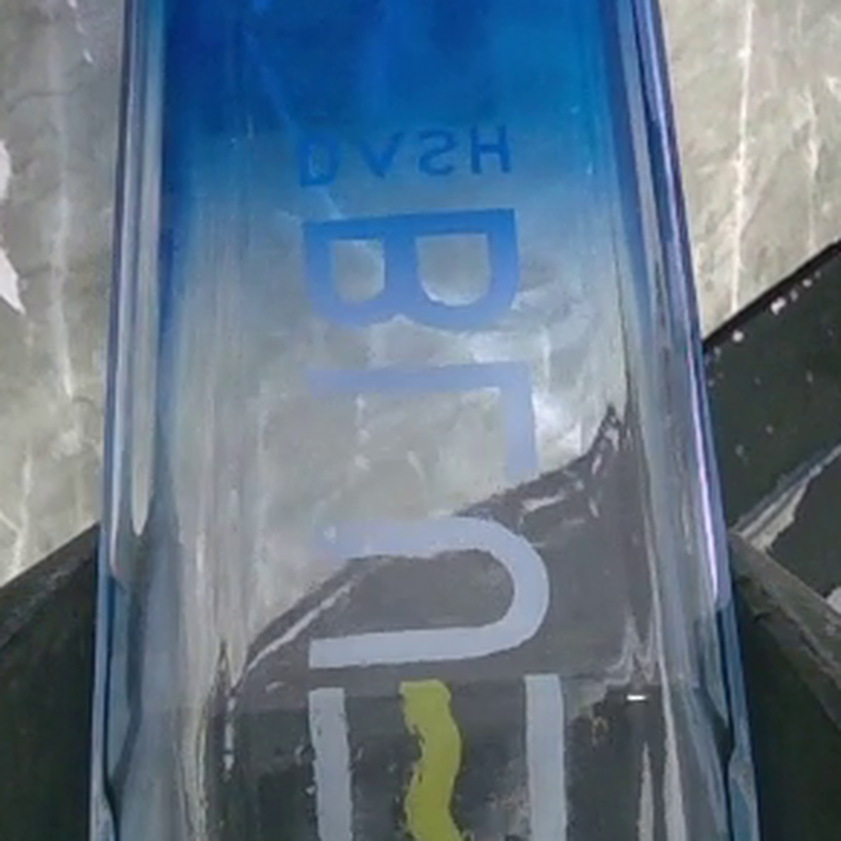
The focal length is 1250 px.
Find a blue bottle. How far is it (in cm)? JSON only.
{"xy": [423, 767], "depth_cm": 10.9}
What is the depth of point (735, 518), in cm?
40.1
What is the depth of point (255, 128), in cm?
13.1
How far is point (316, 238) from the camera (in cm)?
12.7
